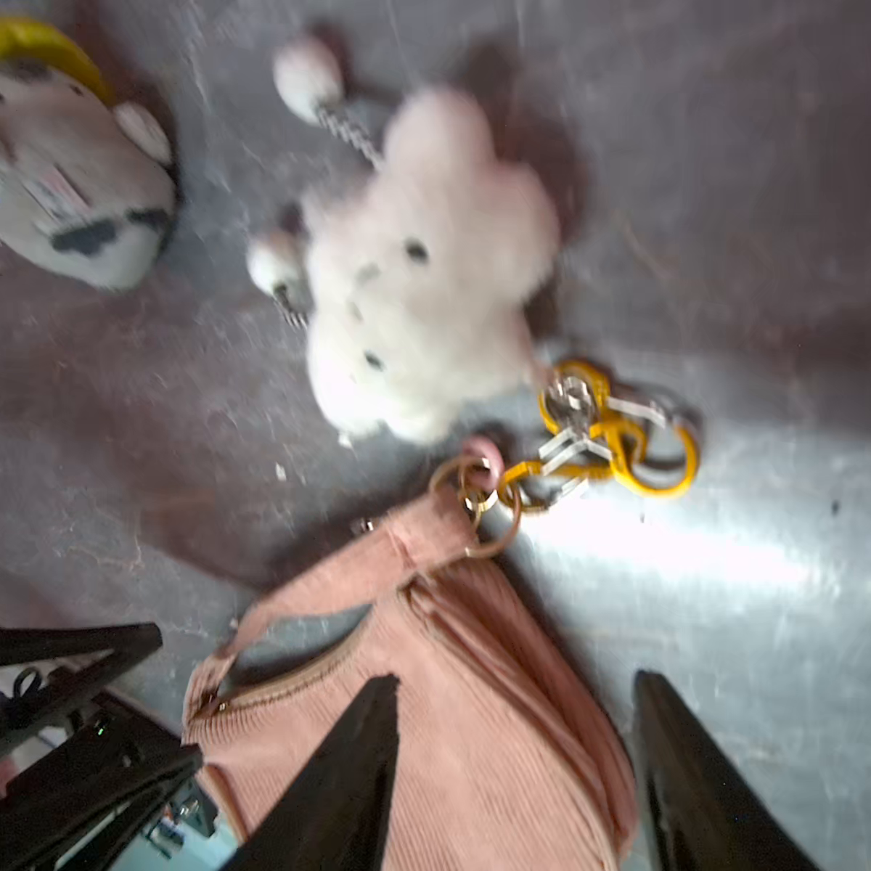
To bring the fingertips to the bag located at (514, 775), the gripper must move 0.0 inches right, 4.0 inches down and 1.8 inches forward.
